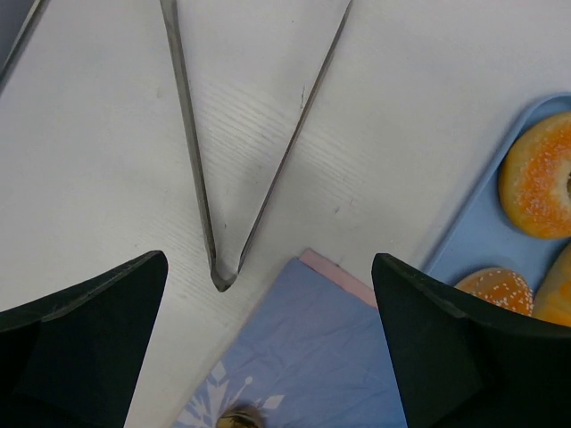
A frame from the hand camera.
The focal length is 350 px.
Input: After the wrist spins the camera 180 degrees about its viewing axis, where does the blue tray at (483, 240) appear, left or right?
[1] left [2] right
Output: [1] left
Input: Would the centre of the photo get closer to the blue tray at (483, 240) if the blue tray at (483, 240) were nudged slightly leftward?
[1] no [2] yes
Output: [2] yes
